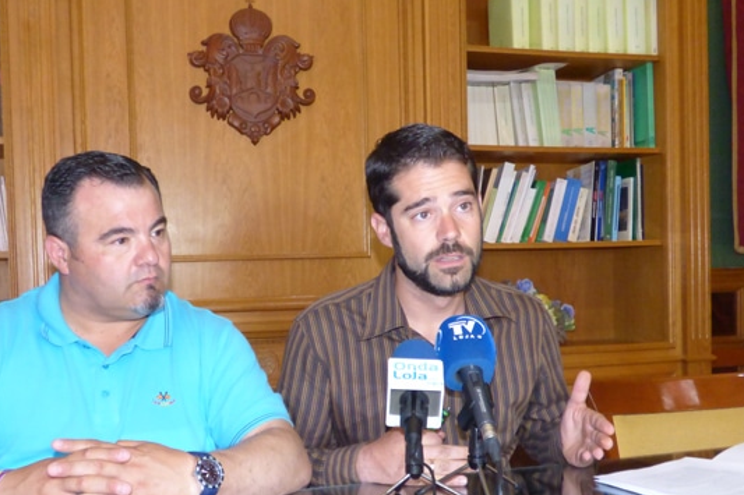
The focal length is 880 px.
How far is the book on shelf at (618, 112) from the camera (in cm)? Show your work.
Opposite edges: (613, 69), (629, 147)
Real size ≈ 28.8 cm
Size in pixels = √((629 - 613)² + (147 - 69)²) = 80 px
Depth = focal length · real size / size in pixels = 880 · 28.8 / 80 = 316.8 cm
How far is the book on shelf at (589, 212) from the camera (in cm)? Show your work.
Opposite edges: (582, 164), (582, 240)
Real size ≈ 27.6 cm
Size in pixels = 240 - 164 = 76 px
Depth = focal length · real size / size in pixels = 880 · 27.6 / 76 = 319.6 cm
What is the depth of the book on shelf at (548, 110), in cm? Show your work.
Opposite edges: (546, 63), (548, 146)
Real size ≈ 28.9 cm
Size in pixels = √((548 - 546)² + (146 - 63)²) = 83 px
Depth = focal length · real size / size in pixels = 880 · 28.9 / 83 = 306.4 cm
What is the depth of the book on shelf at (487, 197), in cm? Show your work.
Opposite edges: (501, 165), (484, 229)
Real size ≈ 23.1 cm
Size in pixels = √((501 - 484)² + (229 - 165)²) = 66 px
Depth = focal length · real size / size in pixels = 880 · 23.1 / 66 = 308.0 cm
